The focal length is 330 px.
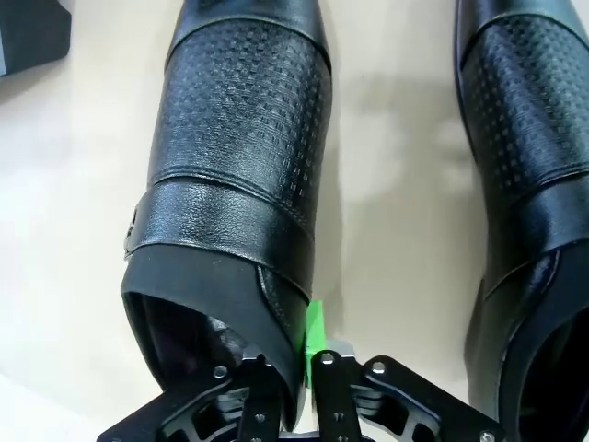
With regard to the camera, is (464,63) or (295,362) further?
(464,63)

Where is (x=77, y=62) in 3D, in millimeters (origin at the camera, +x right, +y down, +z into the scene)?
(-157, -118, 185)

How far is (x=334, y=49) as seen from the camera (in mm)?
156

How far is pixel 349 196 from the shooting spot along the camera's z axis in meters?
0.176

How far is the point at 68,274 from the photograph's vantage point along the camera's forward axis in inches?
9.32

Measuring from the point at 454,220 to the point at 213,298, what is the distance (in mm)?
134

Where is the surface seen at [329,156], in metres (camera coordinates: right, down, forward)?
(0.017, -0.037, 0.172)

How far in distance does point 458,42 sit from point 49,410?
23.21 inches

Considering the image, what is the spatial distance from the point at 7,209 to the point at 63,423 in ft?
1.015

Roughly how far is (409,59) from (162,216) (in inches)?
5.45

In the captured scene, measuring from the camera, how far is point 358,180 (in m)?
0.173

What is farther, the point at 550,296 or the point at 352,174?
the point at 352,174

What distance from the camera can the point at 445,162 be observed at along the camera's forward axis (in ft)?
0.527

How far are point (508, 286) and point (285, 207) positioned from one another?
0.283 feet

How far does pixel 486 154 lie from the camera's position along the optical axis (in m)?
0.124

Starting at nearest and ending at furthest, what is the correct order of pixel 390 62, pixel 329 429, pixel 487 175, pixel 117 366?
pixel 329 429 → pixel 487 175 → pixel 390 62 → pixel 117 366

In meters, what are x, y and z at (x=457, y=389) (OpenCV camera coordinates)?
(0.112, 0.113, 0.195)

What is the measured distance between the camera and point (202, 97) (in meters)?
0.113

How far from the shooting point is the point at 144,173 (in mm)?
196

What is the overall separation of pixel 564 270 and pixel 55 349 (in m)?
0.408

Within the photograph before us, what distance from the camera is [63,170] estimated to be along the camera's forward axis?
8.27 inches

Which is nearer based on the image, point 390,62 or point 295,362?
point 295,362

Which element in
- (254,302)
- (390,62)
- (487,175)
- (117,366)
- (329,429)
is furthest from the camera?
(117,366)
